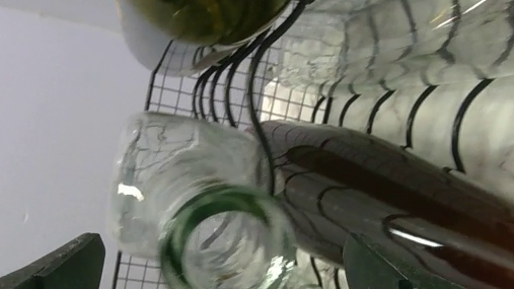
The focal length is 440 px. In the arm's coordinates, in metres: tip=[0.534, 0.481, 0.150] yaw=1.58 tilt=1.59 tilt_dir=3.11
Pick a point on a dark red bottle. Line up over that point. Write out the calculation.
Dark red bottle: pixel (457, 231)
Where the gripper would land: (225, 243)
Offset right in the picture ≈ 0.029 m
Offset up in the picture ≈ 0.003 m
Picture right, in the arm's axes = (cos(yaw), sin(yaw)) = (cos(1.58), sin(1.58)) = (-0.009, 1.000)
Picture up, in the arm's axes = (-sin(yaw), cos(yaw)) = (-1.000, -0.009)
Move = offset right * picture right + offset up * picture up = 0.029 * (-0.009, 1.000) + 0.003 * (-1.000, -0.009) = (-0.003, 0.029) m
New position = tip + move = (0.534, 0.481) + (-0.003, 0.029) = (0.531, 0.510) m
Distance to move = sqrt((-0.003)^2 + 0.029^2) = 0.029 m
Already lined up (within 0.02 m)? 0.029 >= 0.02, so no
